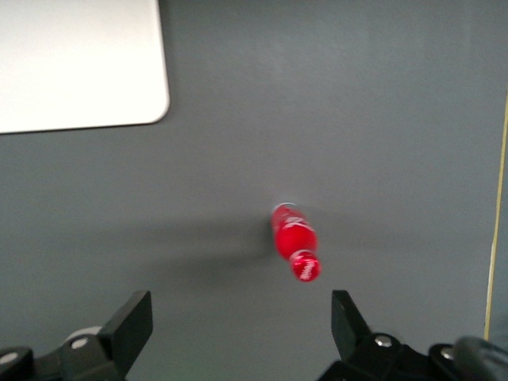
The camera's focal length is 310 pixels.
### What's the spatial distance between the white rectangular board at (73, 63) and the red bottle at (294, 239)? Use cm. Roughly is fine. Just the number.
39

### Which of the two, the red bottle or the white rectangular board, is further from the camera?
white rectangular board

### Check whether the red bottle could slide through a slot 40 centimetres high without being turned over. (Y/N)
Y.

